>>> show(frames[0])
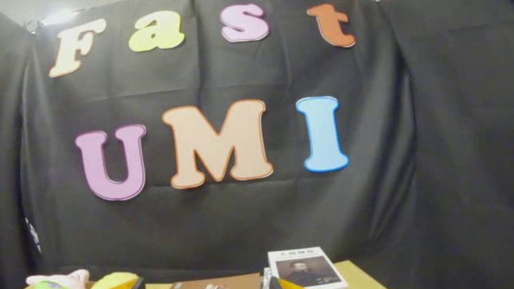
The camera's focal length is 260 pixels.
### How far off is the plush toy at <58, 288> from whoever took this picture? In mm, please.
436 mm.

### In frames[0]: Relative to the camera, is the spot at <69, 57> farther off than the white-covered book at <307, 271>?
Yes.

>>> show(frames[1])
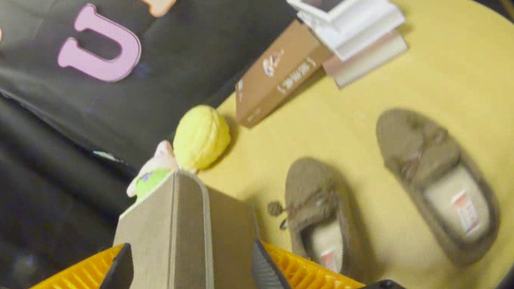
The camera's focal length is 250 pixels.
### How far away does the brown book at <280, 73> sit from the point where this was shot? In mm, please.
512 mm.

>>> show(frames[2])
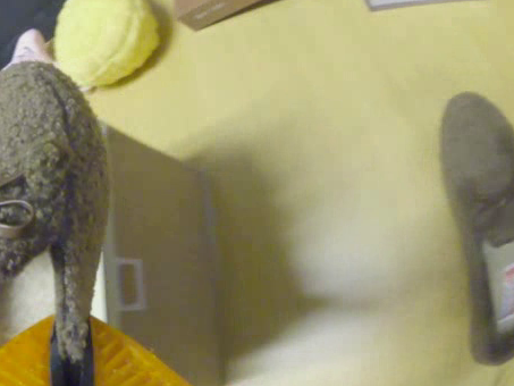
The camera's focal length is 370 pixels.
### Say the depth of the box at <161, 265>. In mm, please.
273 mm.

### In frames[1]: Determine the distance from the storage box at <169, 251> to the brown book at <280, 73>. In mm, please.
440 mm.

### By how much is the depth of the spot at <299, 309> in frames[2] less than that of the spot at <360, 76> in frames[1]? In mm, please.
86 mm.

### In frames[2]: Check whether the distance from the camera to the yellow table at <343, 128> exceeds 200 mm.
Yes.

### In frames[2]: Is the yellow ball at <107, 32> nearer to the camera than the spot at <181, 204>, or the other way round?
The spot at <181, 204>.

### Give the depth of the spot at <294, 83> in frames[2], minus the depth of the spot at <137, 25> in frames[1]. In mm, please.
-313 mm.

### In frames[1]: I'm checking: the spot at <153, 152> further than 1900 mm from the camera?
No.

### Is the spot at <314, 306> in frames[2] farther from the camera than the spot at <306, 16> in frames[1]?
No.

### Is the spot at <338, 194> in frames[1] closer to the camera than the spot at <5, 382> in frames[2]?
No.

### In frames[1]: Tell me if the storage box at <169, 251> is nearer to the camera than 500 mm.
Yes.

